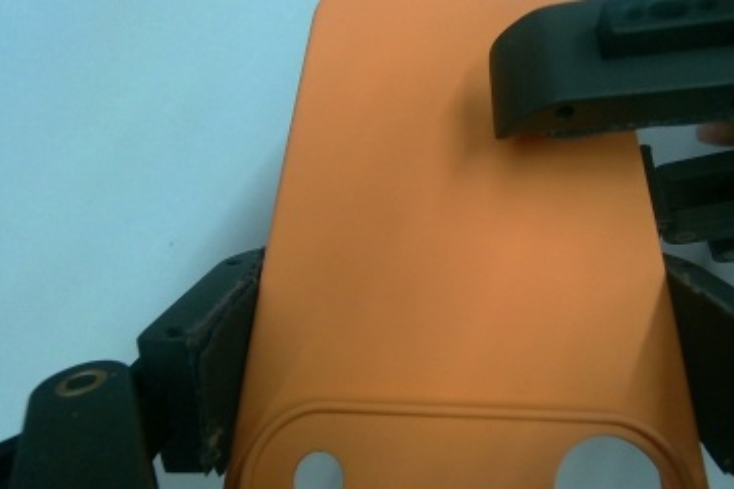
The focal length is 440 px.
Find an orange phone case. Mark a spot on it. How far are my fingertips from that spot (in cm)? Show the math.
Where the fingertips would meet: at (449, 274), depth ~ 11.4 cm
Orange phone case: at (463, 343), depth ~ 6.8 cm
Forward = object depth - fingertip depth = 6.8 - 11.4 = -4.6 cm
Right of the fingertips ~ -0.2 cm
Down from the fingertips ~ 0.8 cm
Distance = sqrt(forward**2 + right**2 + down**2) = sqrt((-4.6)**2 + (-0.2)**2 + 0.8**2) = 4.7 cm
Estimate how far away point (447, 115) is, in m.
0.086
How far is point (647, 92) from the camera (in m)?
0.061
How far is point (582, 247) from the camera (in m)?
0.075
